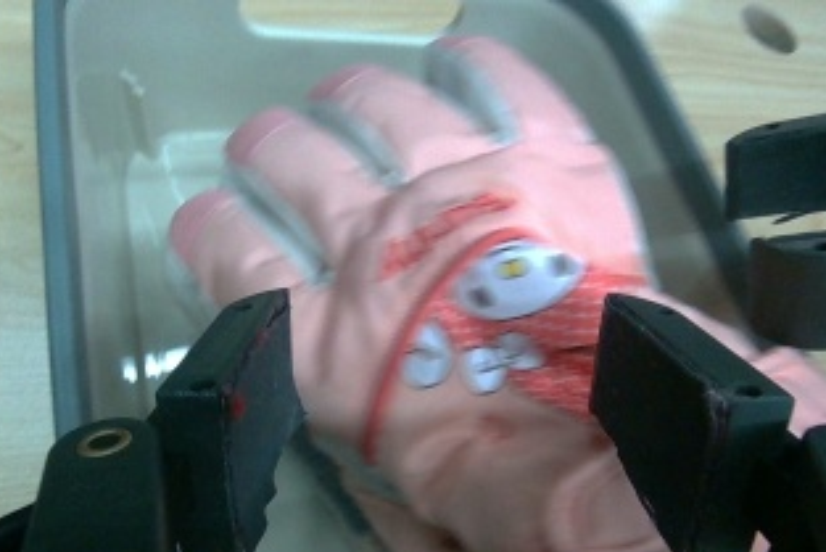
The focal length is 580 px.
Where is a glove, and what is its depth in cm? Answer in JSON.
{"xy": [423, 204], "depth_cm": 10.7}
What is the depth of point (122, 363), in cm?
17.9
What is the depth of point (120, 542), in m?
0.052
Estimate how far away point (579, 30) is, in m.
0.225
